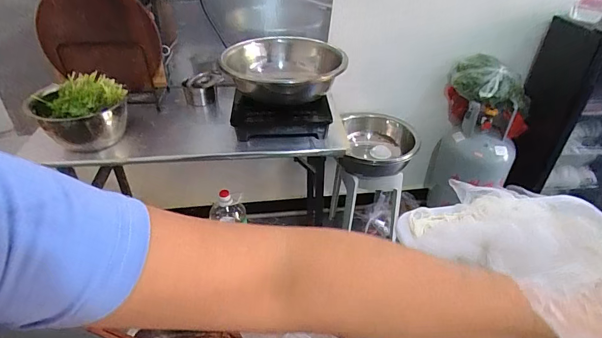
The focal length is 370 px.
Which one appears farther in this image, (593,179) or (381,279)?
(593,179)

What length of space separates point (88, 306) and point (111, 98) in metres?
1.10

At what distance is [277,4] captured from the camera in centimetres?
153.5

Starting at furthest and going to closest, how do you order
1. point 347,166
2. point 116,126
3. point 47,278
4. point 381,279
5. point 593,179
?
point 593,179 → point 347,166 → point 116,126 → point 381,279 → point 47,278

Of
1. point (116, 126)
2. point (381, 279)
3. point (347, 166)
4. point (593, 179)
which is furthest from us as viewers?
point (593, 179)

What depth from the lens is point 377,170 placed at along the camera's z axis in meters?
1.48

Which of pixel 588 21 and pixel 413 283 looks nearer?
pixel 413 283

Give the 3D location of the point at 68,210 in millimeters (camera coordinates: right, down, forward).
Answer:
(-122, 22, 201)

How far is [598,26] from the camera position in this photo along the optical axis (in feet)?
4.85

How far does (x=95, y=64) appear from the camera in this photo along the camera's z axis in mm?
1267

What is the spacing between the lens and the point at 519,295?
0.25 m

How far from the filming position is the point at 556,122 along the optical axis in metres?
1.61

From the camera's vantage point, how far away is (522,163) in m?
1.70

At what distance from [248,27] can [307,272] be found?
1583 mm

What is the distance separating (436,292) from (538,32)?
210.1 centimetres

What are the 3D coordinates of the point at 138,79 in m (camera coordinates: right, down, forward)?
(-0.537, -0.295, 1.280)

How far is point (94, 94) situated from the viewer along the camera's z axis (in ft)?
3.86

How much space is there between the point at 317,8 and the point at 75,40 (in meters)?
0.87

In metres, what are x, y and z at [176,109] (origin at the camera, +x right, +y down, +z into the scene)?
(-0.468, -0.225, 1.449)

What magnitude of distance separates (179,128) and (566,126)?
157.1 cm

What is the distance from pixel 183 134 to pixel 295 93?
443 millimetres

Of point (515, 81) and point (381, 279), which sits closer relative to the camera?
point (381, 279)

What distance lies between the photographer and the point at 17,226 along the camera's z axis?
18.4cm
